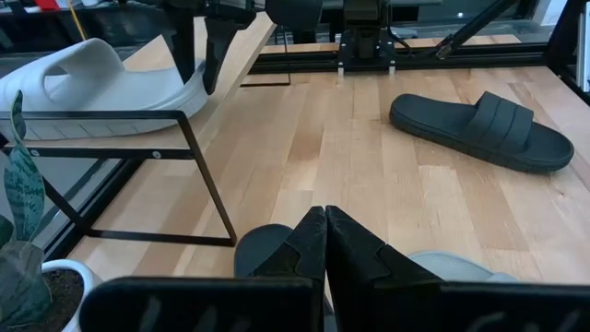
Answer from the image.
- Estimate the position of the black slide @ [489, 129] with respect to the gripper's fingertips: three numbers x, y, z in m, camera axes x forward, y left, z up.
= (0.277, -0.240, 0.071)
